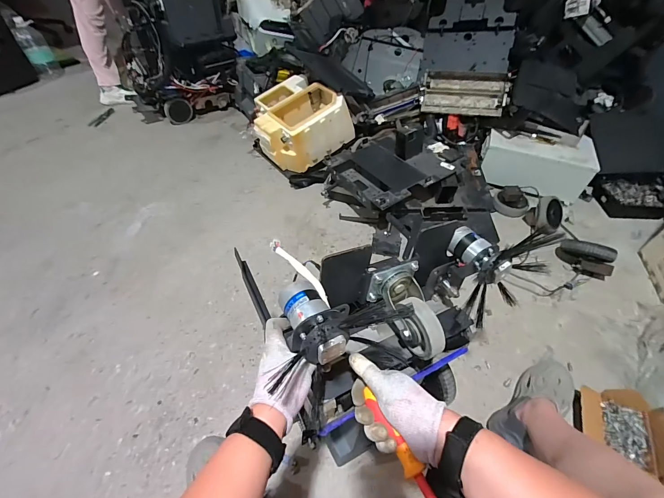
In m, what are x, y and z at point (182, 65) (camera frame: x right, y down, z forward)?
(-0.792, -0.974, 1.738)

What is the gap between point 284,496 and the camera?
0.77m

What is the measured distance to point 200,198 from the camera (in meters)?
1.53

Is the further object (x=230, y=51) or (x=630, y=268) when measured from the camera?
(x=230, y=51)

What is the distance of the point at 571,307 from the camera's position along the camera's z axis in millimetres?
1130

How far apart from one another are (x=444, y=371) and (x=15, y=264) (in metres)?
1.62

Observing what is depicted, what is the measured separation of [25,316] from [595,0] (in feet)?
8.54

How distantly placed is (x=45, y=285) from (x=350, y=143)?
1375 mm

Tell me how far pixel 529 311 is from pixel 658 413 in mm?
389

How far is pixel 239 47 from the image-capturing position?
239.5 cm

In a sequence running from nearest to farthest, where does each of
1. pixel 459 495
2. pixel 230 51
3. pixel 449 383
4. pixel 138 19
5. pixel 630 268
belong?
pixel 459 495 < pixel 449 383 < pixel 630 268 < pixel 138 19 < pixel 230 51

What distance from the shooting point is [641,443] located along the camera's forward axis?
0.82 m

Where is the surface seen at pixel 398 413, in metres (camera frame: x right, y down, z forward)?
(0.077, 0.190, 0.378)

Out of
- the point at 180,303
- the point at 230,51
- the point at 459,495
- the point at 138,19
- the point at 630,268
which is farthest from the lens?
the point at 230,51

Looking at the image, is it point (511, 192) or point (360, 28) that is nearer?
point (511, 192)

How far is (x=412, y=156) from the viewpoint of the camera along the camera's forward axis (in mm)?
1322

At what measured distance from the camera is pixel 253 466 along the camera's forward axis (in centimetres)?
32.6

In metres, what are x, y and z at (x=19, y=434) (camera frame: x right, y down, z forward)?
(-0.839, 0.498, 0.879)

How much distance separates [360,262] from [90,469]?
867 millimetres

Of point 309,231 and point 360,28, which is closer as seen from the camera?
point 309,231

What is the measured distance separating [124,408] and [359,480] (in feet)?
2.13

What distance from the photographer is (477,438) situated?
1.116 ft

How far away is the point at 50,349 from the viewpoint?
1.00 meters
